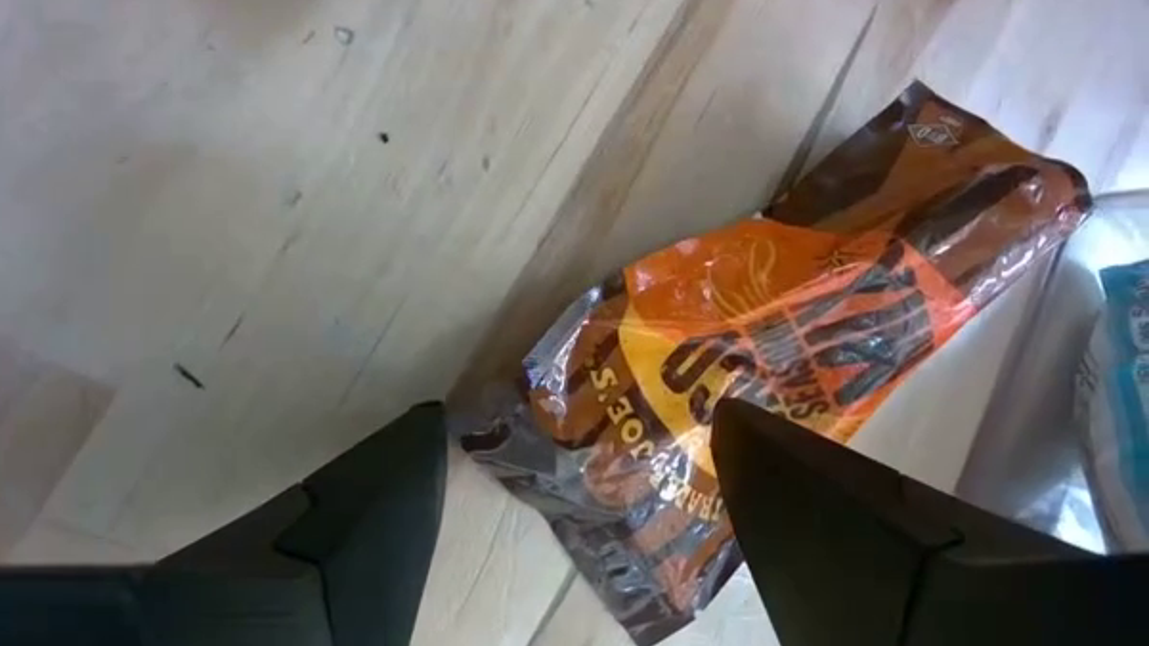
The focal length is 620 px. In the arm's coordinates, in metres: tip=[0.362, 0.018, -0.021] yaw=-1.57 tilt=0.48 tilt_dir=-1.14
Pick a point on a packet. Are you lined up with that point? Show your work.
Packet: pixel (786, 398)
Going straight down, the gripper lands at: (593, 437)
Error right in the image ≈ 0.030 m
Error up in the image ≈ 0.007 m
Image right, in the arm's axes = (cos(yaw), sin(yaw)) = (cos(-1.57), sin(-1.57)) = (0.001, -1.000)
Image up, in the arm's axes = (-sin(yaw), cos(yaw)) = (1.000, 0.001)
Move = error right × image right + error up × image up = 0.030 × (0.001, -1.000) + 0.007 × (1.000, 0.001) = (0.007, -0.030) m
New position = tip + move = (0.362, 0.018) + (0.007, -0.030) = (0.369, -0.012) m
Distance to move = √(0.007² + (-0.030)²) = 0.031 m
Lined up (within 0.02 m)? 0.031 ≥ 0.02, so no
